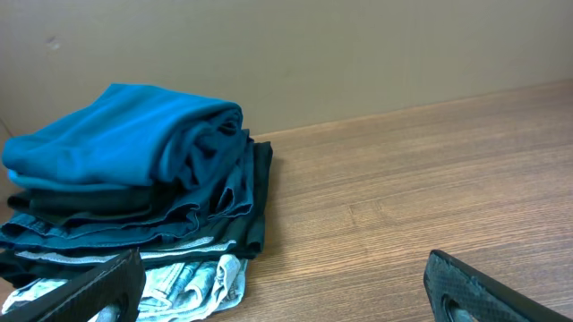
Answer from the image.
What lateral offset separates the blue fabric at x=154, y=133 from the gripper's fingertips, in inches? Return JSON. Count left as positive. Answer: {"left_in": 5}
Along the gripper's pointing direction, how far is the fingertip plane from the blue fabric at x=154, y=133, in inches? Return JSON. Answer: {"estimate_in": 8}
